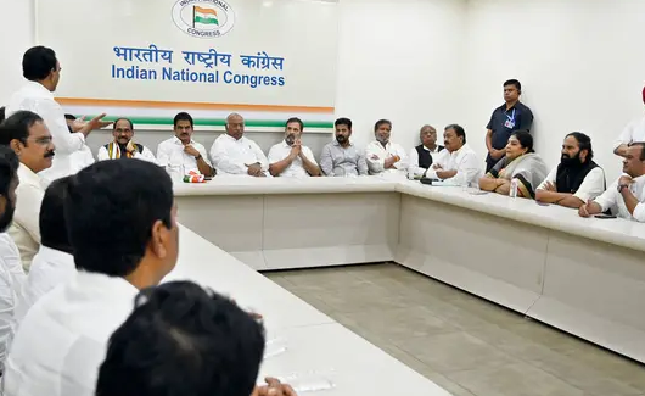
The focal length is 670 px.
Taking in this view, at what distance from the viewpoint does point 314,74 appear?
752 centimetres

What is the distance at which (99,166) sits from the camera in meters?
1.34

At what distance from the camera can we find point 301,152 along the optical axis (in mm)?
6888

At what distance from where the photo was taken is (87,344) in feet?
3.91

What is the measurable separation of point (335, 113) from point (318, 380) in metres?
6.07

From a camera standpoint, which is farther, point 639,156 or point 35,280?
point 639,156

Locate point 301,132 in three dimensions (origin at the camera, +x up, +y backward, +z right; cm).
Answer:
(72, -725, -23)

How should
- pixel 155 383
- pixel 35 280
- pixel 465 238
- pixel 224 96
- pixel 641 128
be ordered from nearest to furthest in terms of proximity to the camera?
pixel 155 383 < pixel 35 280 < pixel 465 238 < pixel 641 128 < pixel 224 96

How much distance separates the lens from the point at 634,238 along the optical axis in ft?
11.9

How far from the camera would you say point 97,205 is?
1.28m

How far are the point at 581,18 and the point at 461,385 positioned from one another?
4925 mm

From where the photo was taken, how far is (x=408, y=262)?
5582 millimetres

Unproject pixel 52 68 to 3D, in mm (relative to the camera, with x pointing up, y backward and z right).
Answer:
(712, -3677, -1486)

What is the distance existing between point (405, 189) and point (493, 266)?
1054 mm

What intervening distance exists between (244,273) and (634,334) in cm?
234

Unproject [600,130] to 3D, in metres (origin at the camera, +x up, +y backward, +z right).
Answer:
(0.68, -6.72, 2.83)

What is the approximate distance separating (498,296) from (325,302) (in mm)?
1219

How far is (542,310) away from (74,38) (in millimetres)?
4853

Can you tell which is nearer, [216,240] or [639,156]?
[639,156]

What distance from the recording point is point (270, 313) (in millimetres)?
2386

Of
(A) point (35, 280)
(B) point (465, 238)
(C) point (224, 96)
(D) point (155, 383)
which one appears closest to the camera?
(D) point (155, 383)

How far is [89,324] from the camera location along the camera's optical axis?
1.22 meters

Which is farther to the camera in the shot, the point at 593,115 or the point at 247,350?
the point at 593,115
